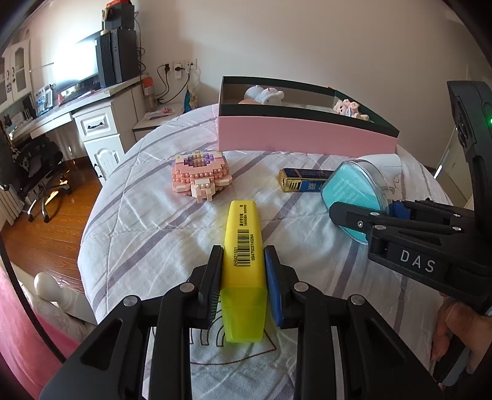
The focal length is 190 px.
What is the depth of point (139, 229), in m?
0.132
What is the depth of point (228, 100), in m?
0.370
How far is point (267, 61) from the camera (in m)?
1.067
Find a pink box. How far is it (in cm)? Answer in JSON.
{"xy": [304, 125], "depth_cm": 20.5}
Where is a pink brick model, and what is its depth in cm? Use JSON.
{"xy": [200, 172], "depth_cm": 15.1}
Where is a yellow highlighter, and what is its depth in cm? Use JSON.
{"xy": [243, 285], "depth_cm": 9.3}
